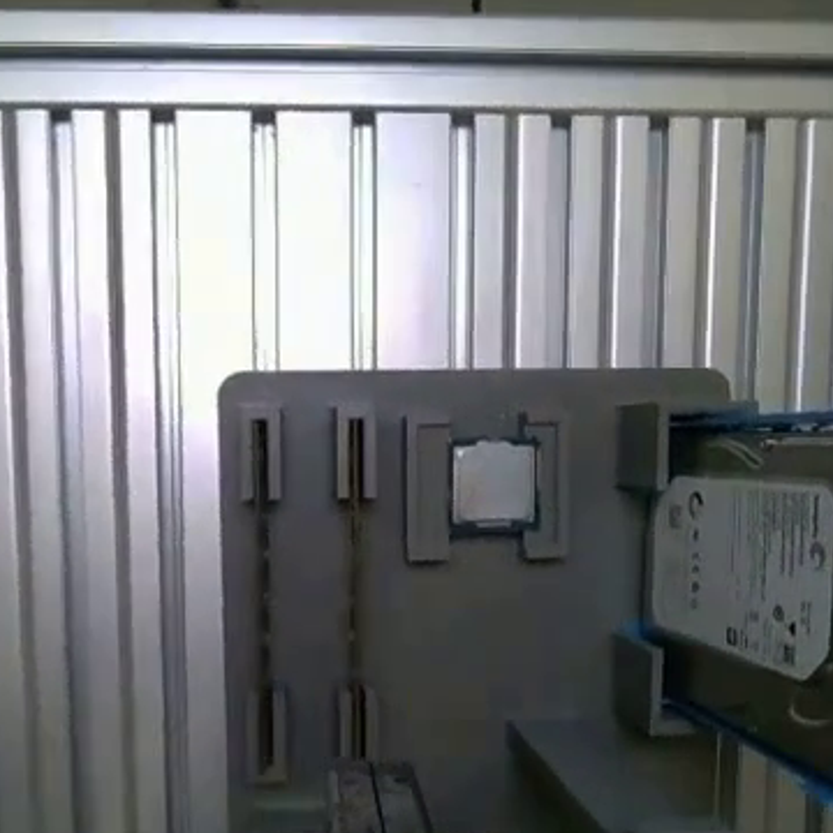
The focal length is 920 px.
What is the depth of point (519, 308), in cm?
36.5
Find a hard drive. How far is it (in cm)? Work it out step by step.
Pixel: (813, 628)
Endpoints: (804, 769), (819, 429)
Apparent size = sqrt((819 - 804)**2 + (769 - 429)**2) = 340 px
True size ~ 10.0 cm
Depth = focal length * true size / apparent size = 920 * 10.0 / 340 = 27.1 cm
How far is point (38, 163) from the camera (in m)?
0.352
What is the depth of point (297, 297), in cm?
36.1
